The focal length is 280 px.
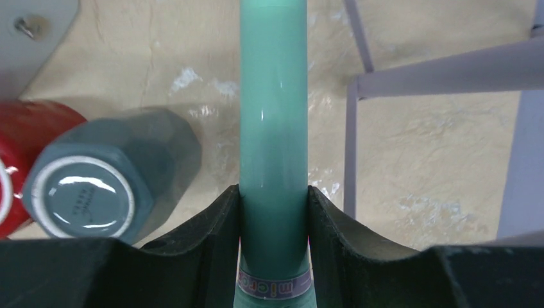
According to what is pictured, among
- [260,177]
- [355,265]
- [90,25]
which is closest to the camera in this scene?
[355,265]

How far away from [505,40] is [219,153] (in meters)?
0.289

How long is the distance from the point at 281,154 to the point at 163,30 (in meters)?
0.174

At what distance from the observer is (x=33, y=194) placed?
13.2 centimetres

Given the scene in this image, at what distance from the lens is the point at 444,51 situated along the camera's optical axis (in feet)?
0.838

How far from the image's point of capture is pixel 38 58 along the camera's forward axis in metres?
0.209

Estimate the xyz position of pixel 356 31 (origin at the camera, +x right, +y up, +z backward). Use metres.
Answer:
(0.069, 0.110, -0.242)

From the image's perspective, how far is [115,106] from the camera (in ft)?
0.758

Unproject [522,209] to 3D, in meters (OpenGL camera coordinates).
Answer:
(0.274, -0.057, -0.307)

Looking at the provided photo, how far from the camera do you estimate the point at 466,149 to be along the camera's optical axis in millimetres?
280

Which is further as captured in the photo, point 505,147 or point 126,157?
point 505,147

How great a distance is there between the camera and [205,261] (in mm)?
73

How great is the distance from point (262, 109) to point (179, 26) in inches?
6.17

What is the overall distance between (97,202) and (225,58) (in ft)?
0.493

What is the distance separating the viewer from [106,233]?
0.141 meters

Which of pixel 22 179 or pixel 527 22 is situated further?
pixel 527 22

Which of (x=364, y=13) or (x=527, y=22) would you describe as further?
(x=527, y=22)

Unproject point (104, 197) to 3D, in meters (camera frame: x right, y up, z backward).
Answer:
(-0.086, -0.020, -0.137)

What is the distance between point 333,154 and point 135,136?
0.568ft

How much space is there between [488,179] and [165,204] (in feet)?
1.039

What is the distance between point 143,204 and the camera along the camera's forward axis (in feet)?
0.466

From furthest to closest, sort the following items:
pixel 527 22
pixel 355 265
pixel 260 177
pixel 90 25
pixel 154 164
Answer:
pixel 527 22 > pixel 90 25 > pixel 154 164 > pixel 260 177 > pixel 355 265

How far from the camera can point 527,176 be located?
0.299 metres
